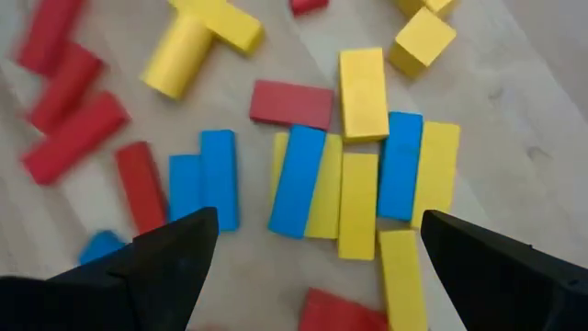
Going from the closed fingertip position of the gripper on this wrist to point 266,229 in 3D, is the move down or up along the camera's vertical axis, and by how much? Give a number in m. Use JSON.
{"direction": "down", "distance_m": 0.030}

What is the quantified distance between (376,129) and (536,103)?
12.8cm

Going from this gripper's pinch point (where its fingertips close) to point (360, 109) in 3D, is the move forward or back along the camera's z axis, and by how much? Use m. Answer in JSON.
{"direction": "forward", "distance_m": 0.093}

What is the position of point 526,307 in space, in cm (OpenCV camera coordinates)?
(5.1, 3.1, 6.5)

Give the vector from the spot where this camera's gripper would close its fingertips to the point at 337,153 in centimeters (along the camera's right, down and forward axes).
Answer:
(2.0, -2.9, 10.8)

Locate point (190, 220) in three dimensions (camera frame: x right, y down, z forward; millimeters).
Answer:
(-31, 15, 87)

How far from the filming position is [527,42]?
0.222 meters

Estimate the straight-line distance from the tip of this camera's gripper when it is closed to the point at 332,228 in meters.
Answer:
0.110

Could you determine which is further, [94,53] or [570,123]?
[94,53]

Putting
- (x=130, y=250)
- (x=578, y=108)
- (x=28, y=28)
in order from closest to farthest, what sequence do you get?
(x=130, y=250) < (x=578, y=108) < (x=28, y=28)

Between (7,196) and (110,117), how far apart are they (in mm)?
126

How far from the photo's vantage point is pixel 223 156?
0.226 m

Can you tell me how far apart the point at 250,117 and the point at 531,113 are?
21.2cm

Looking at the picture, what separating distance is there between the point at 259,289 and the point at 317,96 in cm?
15.7

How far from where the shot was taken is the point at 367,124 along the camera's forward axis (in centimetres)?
20.2

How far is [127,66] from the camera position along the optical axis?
10.02 inches

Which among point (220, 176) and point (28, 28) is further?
point (28, 28)

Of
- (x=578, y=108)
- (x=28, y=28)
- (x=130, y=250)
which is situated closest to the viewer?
(x=130, y=250)

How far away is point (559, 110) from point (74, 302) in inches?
11.58

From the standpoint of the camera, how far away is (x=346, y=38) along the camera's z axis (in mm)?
236

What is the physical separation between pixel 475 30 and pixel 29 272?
41.9cm

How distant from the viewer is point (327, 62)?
23.7cm

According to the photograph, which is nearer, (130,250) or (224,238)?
(130,250)

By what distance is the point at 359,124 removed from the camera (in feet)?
0.663

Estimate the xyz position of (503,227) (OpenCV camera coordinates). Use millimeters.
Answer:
(154, 44, 217)

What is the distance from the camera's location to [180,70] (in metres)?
0.226

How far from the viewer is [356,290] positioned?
22.5 centimetres
